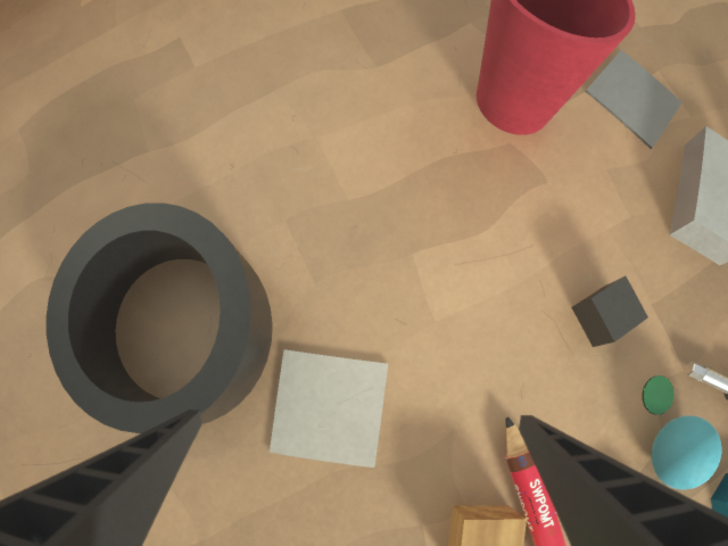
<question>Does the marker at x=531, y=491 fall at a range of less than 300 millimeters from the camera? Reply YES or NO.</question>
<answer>YES.</answer>
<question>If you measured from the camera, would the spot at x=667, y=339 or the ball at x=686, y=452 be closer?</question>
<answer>The ball at x=686, y=452 sits closer.</answer>
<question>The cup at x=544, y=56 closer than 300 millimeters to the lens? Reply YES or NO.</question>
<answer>YES.</answer>
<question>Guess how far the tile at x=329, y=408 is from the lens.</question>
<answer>The depth is 227 millimeters.</answer>
